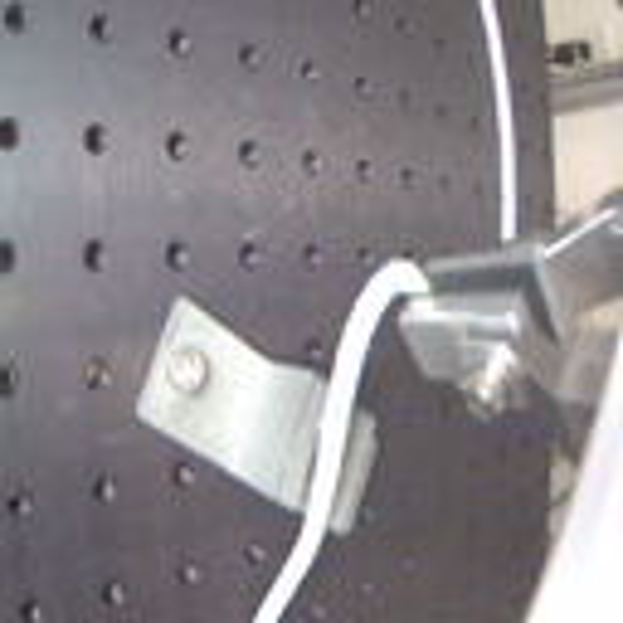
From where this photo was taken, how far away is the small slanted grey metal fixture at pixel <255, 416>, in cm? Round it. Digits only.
16
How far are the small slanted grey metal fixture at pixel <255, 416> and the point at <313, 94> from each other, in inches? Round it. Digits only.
3
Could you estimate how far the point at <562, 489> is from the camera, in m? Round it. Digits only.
0.64
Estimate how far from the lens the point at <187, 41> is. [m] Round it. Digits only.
0.15
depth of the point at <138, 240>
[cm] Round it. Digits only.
14
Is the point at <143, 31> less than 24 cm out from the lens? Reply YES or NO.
YES
